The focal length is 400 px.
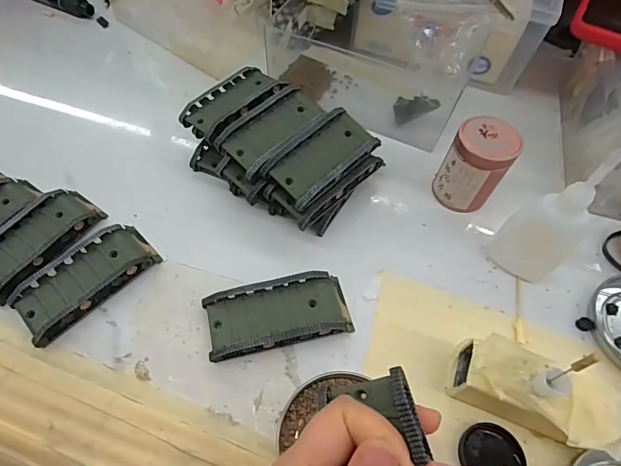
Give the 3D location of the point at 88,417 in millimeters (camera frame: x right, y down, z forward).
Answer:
(-134, 112, 234)

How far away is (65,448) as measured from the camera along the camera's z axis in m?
0.226

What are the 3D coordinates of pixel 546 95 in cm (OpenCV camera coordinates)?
(23.8, -13.9, 43.0)

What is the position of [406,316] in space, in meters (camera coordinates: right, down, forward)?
(0.067, 0.059, 0.293)

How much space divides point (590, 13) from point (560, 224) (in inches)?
12.80

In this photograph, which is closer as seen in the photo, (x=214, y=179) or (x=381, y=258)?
(x=381, y=258)

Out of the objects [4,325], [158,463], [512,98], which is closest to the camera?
[158,463]

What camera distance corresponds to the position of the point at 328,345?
277mm

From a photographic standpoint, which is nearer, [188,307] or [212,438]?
[212,438]

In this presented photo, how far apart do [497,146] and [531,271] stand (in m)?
0.094

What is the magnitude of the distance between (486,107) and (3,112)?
0.527m

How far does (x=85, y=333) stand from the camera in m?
0.270

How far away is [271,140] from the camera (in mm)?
318

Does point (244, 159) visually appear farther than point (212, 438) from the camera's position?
Yes

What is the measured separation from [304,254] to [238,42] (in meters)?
0.246

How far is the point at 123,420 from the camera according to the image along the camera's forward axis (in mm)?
235

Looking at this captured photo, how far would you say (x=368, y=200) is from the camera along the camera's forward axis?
346 mm

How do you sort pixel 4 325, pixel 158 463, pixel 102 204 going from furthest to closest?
pixel 102 204 > pixel 4 325 > pixel 158 463

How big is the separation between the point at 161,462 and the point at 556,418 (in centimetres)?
22.1

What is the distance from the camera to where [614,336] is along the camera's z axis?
29.4 centimetres

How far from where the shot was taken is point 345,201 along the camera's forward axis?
0.342m

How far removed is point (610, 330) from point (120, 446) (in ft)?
1.081

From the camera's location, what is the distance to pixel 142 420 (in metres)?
0.237
